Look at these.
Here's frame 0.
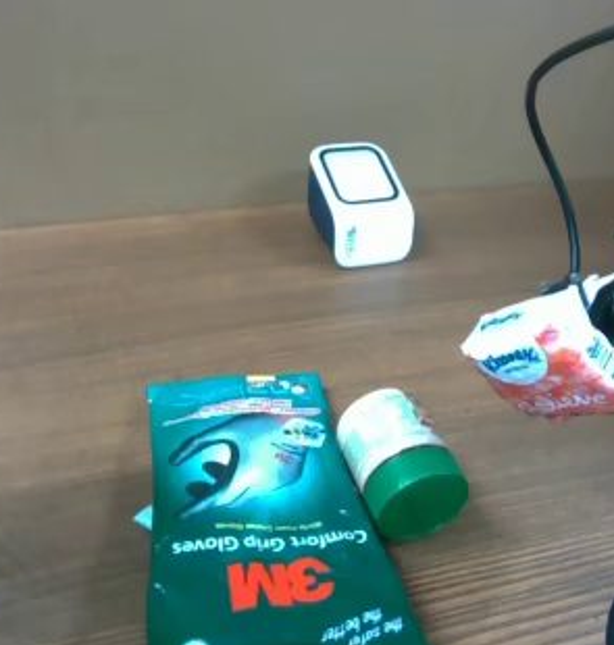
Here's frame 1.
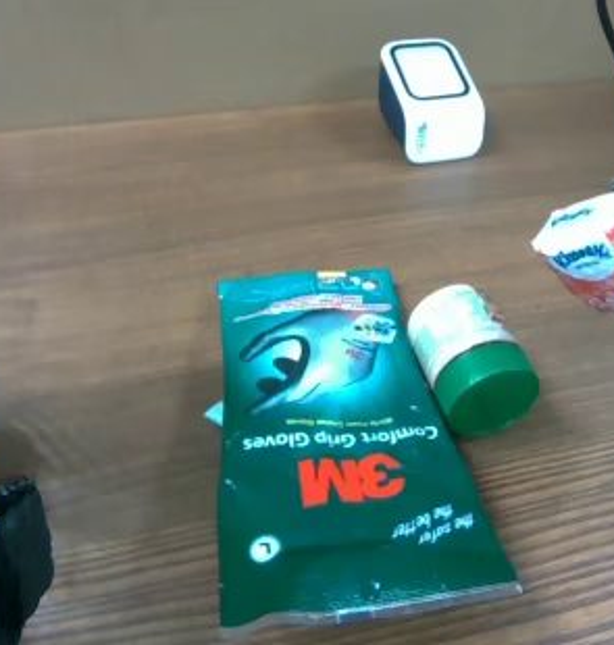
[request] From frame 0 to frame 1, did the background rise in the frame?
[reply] Yes
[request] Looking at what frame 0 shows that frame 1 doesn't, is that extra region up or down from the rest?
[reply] Up
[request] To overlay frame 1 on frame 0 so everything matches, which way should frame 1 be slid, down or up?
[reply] Down
